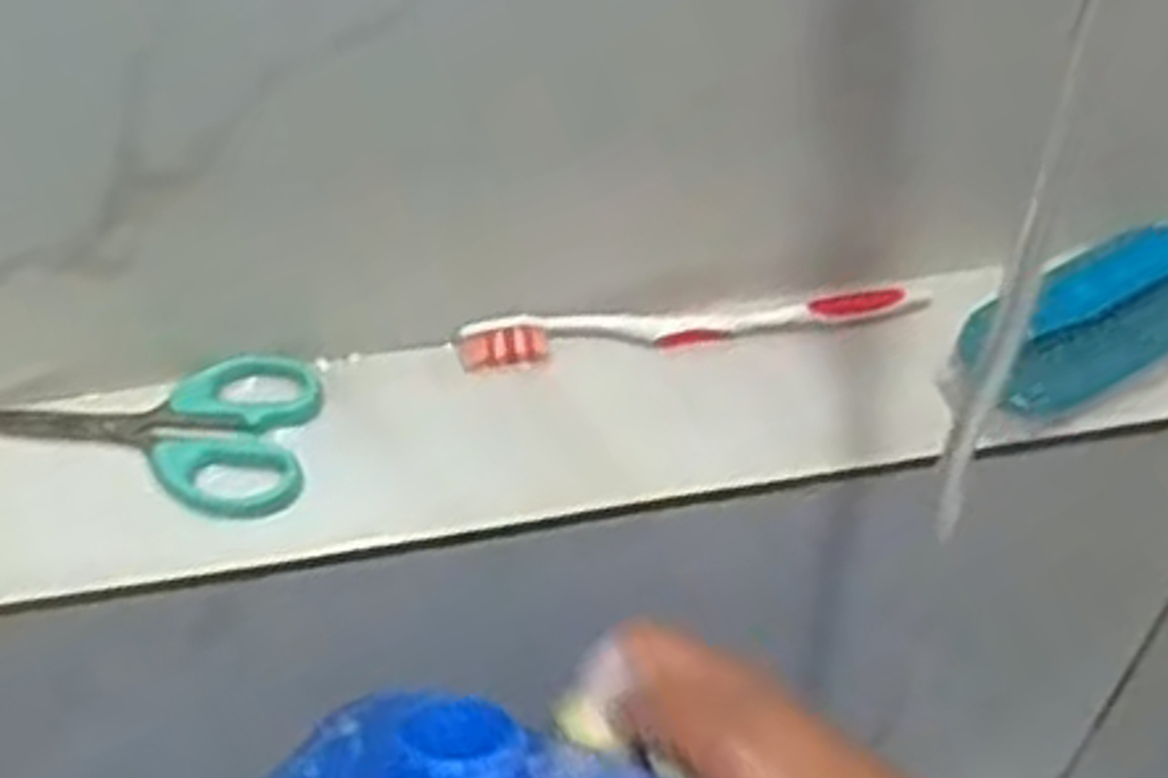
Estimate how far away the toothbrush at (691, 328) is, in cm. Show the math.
Edge pixels: (454, 349), (928, 295)
Physical span across the view ~ 17.8 cm
Apparent span = sqrt((928 - 454)**2 + (349 - 295)**2) = 477 px
Focal length ~ 1610 px
Distance = focal length * physical span / apparent span = 1610 * 17.8 / 477 = 60.1 cm
